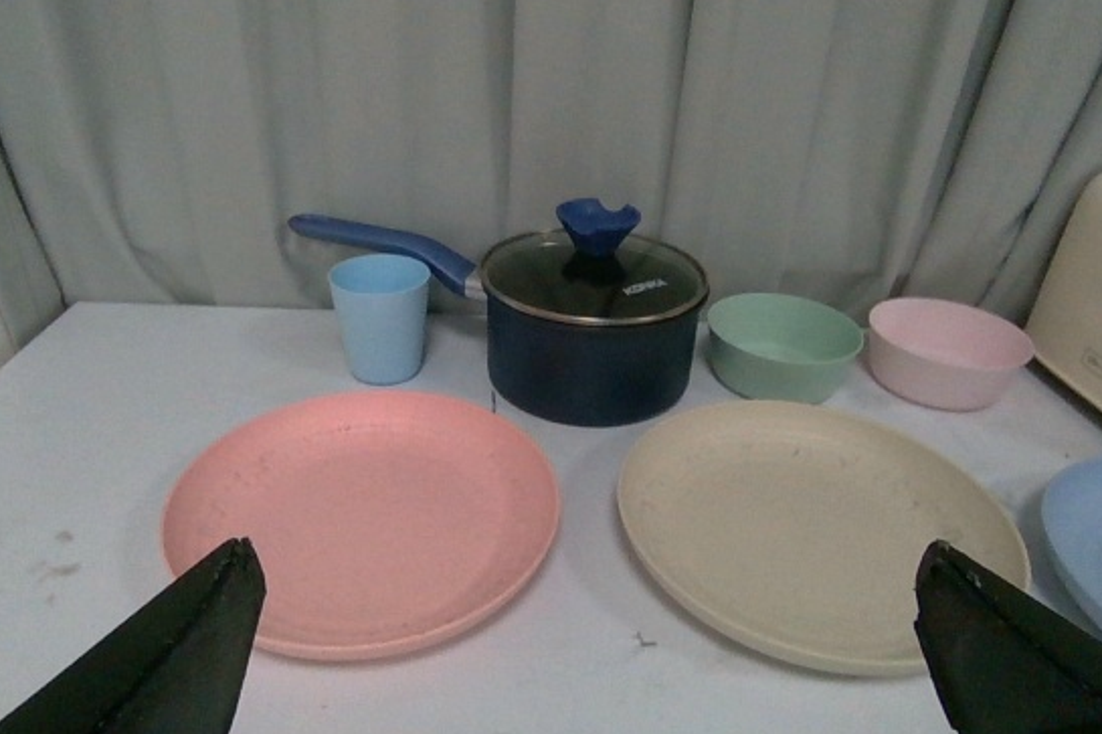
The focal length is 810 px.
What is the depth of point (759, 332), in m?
0.69
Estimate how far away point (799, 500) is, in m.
0.51
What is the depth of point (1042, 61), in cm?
57.9
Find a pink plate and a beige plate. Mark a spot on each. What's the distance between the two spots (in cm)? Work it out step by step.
Pink plate: at (360, 518), depth ≈ 49.2 cm
Beige plate: at (819, 526), depth ≈ 48.4 cm
Gap across the image ≈ 27.7 cm
Depth gap = 49.2 - 48.4 = 0.8 cm
Total distance = √(gap across the image² + depth gap²) = √(27.7² + 0.8²) = 27.7 cm
